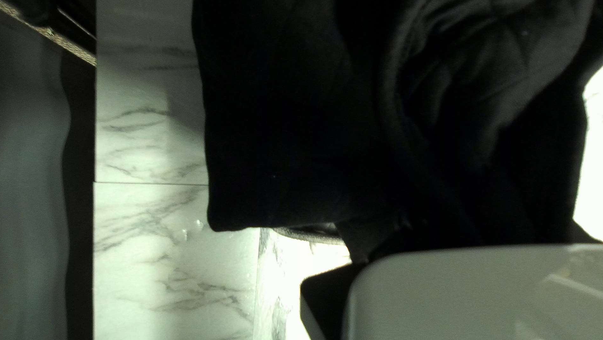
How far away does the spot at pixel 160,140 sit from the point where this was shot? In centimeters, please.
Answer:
32.5 cm
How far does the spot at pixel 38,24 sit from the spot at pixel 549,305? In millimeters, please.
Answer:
352 mm
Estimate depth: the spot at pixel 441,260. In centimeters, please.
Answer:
7.4 cm
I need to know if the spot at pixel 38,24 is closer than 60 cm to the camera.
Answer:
Yes
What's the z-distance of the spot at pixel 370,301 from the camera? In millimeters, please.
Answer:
68 mm
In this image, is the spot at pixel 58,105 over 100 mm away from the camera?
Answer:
Yes
